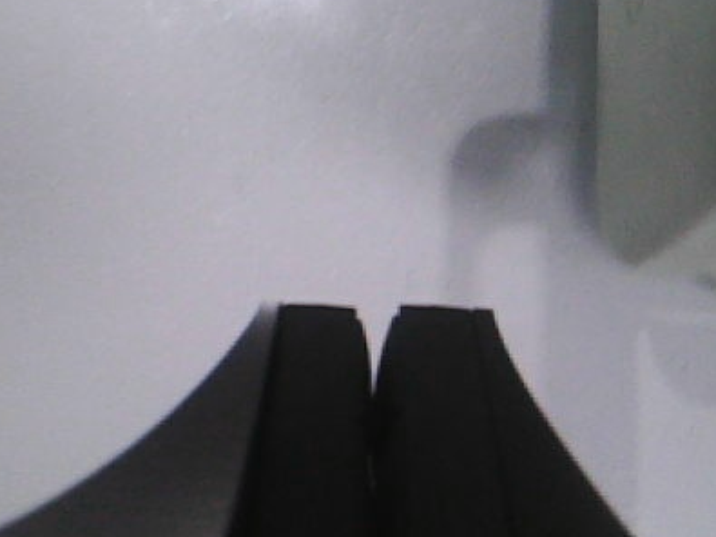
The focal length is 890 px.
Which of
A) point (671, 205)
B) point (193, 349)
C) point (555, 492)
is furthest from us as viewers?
point (193, 349)

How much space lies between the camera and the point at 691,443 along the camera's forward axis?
1.209ft

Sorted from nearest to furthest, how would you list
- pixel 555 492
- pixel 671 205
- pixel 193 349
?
pixel 555 492, pixel 671 205, pixel 193 349

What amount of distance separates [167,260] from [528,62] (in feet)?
0.582

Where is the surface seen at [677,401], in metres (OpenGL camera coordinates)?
(0.130, -0.054, -0.370)

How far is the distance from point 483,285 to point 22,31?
0.733 ft

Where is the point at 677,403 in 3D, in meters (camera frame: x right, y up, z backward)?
(0.130, -0.054, -0.370)

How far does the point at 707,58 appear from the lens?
0.549ft

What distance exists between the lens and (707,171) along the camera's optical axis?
0.580 feet

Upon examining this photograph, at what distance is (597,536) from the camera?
0.254 ft

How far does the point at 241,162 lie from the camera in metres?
0.373

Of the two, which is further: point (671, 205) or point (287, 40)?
point (287, 40)

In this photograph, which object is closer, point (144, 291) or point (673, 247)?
point (673, 247)

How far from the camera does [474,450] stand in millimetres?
88

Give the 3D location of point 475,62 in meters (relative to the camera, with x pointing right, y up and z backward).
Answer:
(0.052, 0.091, -0.385)

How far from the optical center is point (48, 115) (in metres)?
0.372

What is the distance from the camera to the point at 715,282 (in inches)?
14.81

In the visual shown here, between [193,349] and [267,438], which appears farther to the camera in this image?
[193,349]

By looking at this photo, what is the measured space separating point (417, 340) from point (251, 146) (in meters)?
0.278

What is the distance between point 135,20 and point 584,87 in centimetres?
19.9

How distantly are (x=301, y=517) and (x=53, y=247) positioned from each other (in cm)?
31.1

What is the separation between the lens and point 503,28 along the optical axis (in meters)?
0.387

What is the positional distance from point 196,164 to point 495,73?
13.6 centimetres
